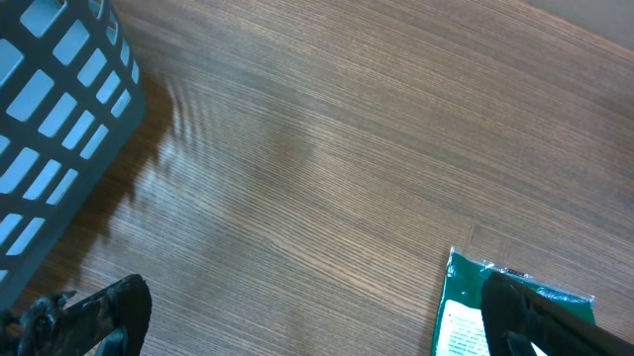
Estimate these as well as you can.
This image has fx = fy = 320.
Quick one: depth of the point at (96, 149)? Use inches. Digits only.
9.2

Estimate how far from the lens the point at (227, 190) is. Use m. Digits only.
0.276

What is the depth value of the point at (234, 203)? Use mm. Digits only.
274

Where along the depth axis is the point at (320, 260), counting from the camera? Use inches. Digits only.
10.5

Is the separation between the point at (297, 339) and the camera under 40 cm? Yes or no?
yes

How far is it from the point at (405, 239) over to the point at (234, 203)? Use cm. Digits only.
15.1

